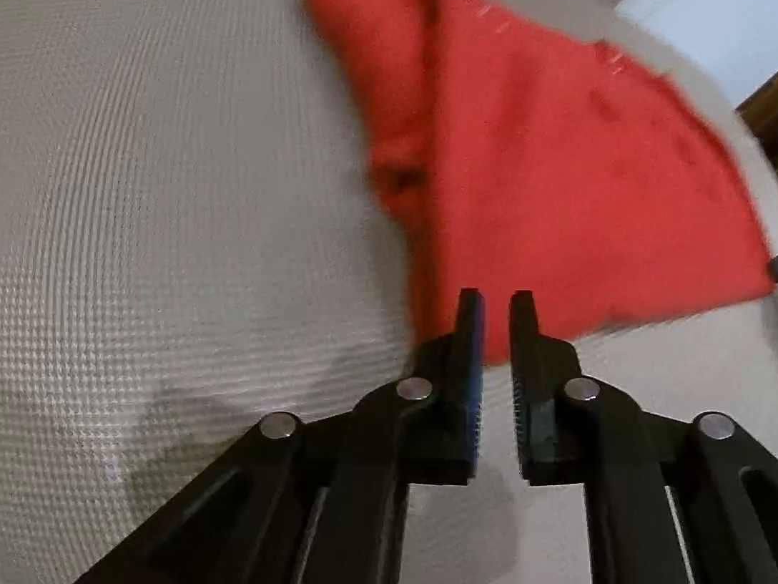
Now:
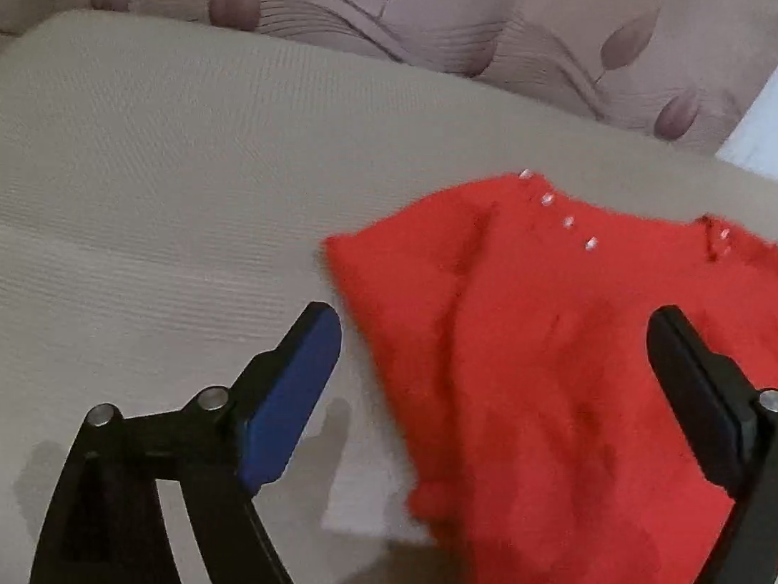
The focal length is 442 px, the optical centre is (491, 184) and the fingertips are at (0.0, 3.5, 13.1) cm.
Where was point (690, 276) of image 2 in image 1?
[589, 73]
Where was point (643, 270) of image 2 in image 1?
[548, 55]
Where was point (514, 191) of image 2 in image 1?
out of view
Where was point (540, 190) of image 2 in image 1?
out of view
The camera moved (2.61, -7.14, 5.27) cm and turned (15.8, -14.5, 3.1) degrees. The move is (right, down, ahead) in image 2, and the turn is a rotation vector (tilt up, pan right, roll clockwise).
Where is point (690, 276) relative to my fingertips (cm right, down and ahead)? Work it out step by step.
In image 1: (589, 73)
Lens distortion: too large to triangulate
Depth ≈ 29.9 cm
Right of the camera ≈ 14.8 cm
Down from the camera ≈ 6.8 cm
From the fingertips = (right, down, depth) − fingertips = (14.8, 6.8, 29.9) − (0.0, 3.5, 13.1) = (14.8, 3.3, 16.8) cm
Would closing now pinch that exact spot? no
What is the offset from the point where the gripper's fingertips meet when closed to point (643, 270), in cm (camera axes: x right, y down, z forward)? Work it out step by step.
In image 1: (548, 55)
Lens distortion: too large to triangulate
Depth ≈ 28.3 cm
Right of the camera ≈ 10.4 cm
Down from the camera ≈ 5.8 cm
From the fingertips = (right, down, depth) − fingertips = (10.4, 5.8, 28.3) − (0.0, 3.5, 13.1) = (10.4, 2.3, 15.2) cm
Would closing now pinch that exact spot? no
